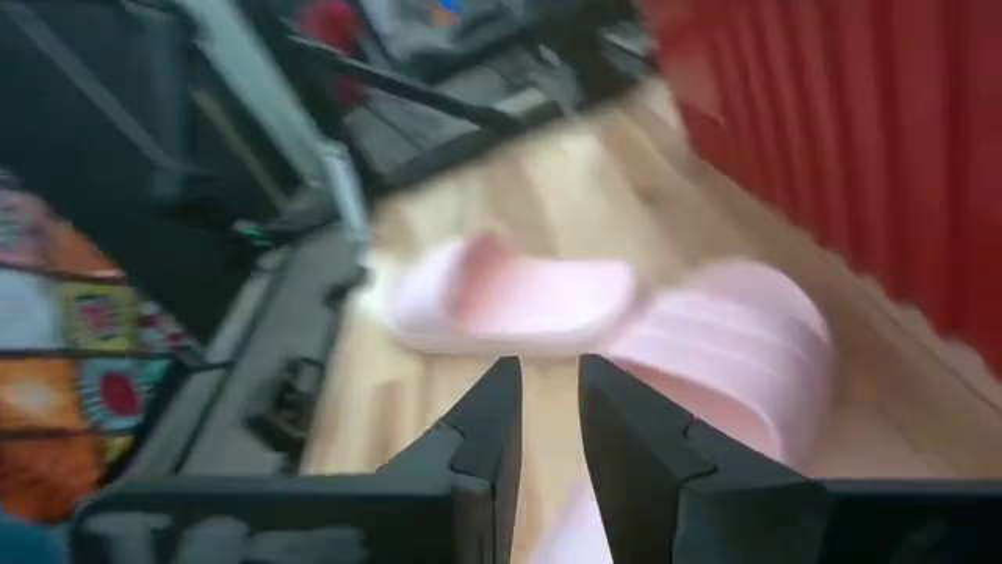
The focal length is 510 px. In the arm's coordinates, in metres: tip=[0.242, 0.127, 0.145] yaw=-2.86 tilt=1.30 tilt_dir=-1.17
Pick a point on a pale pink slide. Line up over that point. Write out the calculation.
Pale pink slide: pixel (489, 300)
Where the gripper would land: below the image
Gap right in the image ≈ -0.085 m
Gap up in the image ≈ 0.234 m
Image right, in the arm's axes = (cos(yaw), sin(yaw)) = (cos(-2.86), sin(-2.86)) = (-0.961, -0.278)
Image up, in the arm's axes = (-sin(yaw), cos(yaw)) = (0.278, -0.961)
Move = gap right * image right + gap up * image up = -0.085 * (-0.961, -0.278) + 0.234 * (0.278, -0.961) = (0.147, -0.201) m
Target = tip + move = (0.242, 0.127) + (0.147, -0.201) = (0.389, -0.074) m
Distance to move = sqrt(0.147^2 + (-0.201)^2) = 0.249 m
Lined up to begin with (within 0.02 m)? 0.249 >= 0.02, so no
